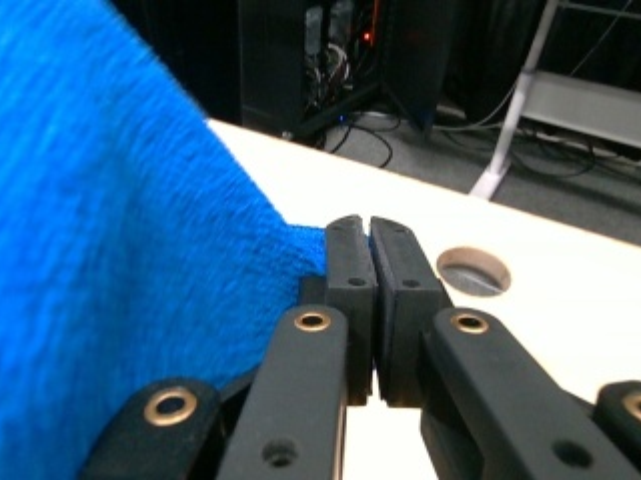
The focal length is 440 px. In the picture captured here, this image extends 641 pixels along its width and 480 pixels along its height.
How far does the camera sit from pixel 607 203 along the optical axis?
1456mm

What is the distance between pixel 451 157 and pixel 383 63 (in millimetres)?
523

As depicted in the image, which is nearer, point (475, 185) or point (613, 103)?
point (613, 103)

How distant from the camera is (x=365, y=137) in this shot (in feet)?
5.763

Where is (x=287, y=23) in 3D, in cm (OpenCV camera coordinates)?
(-10.1, -67.5, 134.9)

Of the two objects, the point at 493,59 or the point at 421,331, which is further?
the point at 493,59

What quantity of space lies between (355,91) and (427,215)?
1.578 metres

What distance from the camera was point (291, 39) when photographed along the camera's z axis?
137.5 cm

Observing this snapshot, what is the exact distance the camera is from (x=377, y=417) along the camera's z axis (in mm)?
210

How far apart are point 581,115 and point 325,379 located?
152.6 centimetres

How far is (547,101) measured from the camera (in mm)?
1329

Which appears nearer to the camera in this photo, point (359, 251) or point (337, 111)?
point (359, 251)

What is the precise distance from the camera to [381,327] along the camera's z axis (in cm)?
8.4

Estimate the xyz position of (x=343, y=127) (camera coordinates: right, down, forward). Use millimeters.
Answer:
(98, -471, 1809)

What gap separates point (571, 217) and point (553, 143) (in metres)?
0.473

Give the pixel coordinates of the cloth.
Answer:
[57,249]

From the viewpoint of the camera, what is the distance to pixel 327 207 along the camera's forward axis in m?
0.339

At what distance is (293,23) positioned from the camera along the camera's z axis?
1.344m
